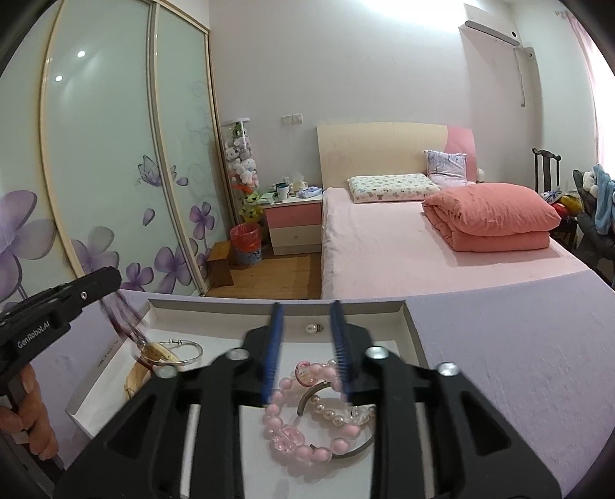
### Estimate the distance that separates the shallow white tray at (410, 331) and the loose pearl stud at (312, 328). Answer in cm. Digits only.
10.3

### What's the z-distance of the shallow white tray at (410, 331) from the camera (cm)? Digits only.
20.3

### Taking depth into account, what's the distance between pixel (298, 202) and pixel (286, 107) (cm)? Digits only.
88.3

